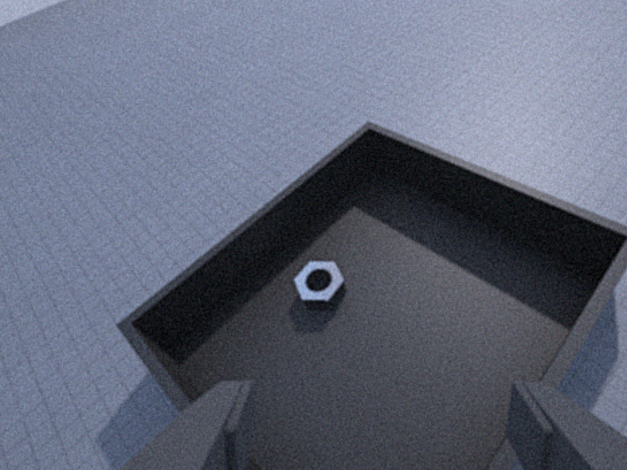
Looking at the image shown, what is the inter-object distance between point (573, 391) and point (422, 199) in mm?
143

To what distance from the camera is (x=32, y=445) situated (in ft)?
0.733

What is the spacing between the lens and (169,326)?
225 mm

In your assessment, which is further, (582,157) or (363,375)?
(582,157)

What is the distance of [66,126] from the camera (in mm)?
448

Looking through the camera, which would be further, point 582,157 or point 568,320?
point 582,157

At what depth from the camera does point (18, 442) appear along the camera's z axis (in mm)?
226

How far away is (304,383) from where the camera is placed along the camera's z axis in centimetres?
20.4

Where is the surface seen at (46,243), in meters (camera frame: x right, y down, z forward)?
(-0.208, 0.007, 0.329)

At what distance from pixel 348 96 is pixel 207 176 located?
15.3 cm

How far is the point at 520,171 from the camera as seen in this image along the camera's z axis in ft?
0.863

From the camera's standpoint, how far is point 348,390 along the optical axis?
19.6cm

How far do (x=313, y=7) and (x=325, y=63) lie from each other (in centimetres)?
16.1

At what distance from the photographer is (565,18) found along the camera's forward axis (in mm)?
376

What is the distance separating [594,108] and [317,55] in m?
0.281

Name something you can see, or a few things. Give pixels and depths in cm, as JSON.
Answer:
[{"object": "tray", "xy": [406, 320], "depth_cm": 21.2}, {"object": "nut", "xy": [317, 275], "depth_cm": 23.6}]

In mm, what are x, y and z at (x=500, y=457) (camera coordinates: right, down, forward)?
(66, 78, 130)
